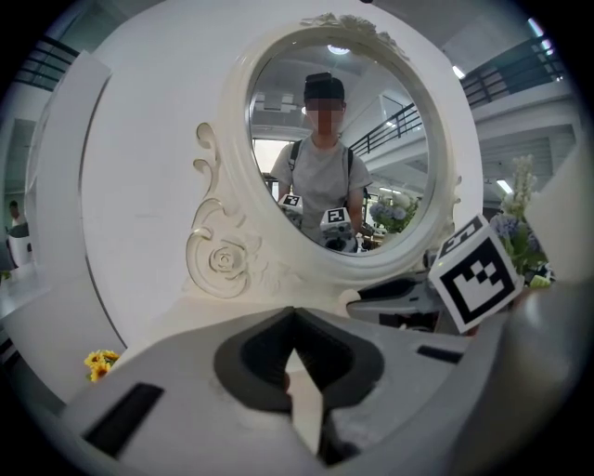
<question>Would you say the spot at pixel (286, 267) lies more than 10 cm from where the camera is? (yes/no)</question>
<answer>Yes.</answer>
